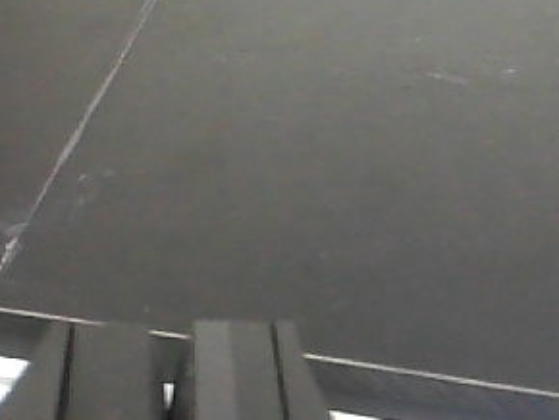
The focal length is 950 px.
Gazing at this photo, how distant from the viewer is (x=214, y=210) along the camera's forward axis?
0.354 m

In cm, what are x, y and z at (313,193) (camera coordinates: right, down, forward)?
(1.3, -0.6, 36.1)

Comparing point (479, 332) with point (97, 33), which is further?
point (97, 33)

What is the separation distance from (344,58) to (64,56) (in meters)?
0.132

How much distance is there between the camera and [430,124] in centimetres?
39.6

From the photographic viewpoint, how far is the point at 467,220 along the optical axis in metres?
0.350

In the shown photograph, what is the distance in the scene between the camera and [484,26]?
0.460 m

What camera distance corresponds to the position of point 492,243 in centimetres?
33.9

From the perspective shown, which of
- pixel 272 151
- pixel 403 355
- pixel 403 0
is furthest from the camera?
pixel 403 0

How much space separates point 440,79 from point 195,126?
11.0 cm

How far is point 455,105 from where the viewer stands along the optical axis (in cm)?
40.7

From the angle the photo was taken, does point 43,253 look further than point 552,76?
No

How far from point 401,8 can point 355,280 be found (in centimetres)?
19.6

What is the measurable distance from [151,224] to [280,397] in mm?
255

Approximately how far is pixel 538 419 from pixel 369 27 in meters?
0.223

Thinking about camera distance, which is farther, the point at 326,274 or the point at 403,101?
the point at 403,101

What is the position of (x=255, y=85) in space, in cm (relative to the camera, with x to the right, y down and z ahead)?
(-1.1, -5.5, 42.1)

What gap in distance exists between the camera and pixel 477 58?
1.429 ft

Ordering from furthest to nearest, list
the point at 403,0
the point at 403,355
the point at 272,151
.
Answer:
the point at 403,0, the point at 272,151, the point at 403,355

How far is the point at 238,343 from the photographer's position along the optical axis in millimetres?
108

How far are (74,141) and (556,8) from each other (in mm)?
242

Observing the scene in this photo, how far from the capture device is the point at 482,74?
0.425 metres

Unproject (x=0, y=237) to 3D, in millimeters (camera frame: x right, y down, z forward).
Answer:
(-102, 11, 344)
